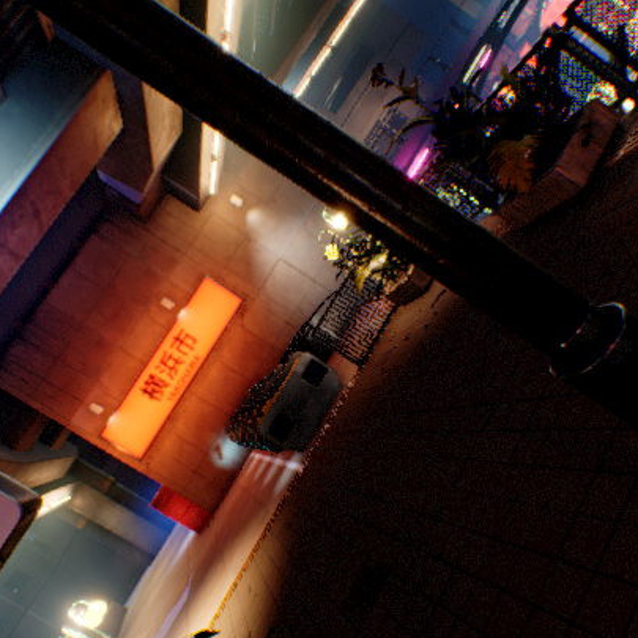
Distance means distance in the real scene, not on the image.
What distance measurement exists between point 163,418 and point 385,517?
13194 millimetres

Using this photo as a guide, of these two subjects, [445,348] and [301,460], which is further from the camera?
[301,460]

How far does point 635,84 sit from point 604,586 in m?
5.32

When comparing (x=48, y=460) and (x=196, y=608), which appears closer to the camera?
(x=196, y=608)

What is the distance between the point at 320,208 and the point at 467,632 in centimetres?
1820

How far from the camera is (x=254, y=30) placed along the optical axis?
23.3 meters

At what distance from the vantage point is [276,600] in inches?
246

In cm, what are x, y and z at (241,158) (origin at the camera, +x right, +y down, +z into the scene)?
(-302, -587, 1983)

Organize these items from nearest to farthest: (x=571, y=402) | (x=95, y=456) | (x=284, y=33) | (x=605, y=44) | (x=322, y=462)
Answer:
1. (x=571, y=402)
2. (x=605, y=44)
3. (x=322, y=462)
4. (x=284, y=33)
5. (x=95, y=456)

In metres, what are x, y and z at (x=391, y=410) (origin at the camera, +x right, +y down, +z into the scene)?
(0.97, 1.30, 6.94)

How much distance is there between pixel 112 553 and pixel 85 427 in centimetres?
2653

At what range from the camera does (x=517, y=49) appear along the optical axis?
93.6ft

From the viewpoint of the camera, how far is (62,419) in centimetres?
1600

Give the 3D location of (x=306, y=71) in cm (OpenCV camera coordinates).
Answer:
(-96, -1413, 3195)

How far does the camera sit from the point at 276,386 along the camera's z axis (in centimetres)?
1045

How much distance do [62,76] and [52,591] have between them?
40.3 m

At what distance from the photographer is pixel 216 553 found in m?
11.8

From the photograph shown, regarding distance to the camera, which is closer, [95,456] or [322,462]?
[322,462]

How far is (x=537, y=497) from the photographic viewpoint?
3.33m

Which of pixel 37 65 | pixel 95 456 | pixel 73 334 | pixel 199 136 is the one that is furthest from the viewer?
pixel 95 456

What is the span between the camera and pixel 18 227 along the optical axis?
35.1 feet

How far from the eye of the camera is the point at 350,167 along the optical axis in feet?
4.21

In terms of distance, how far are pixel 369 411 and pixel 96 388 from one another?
479 inches
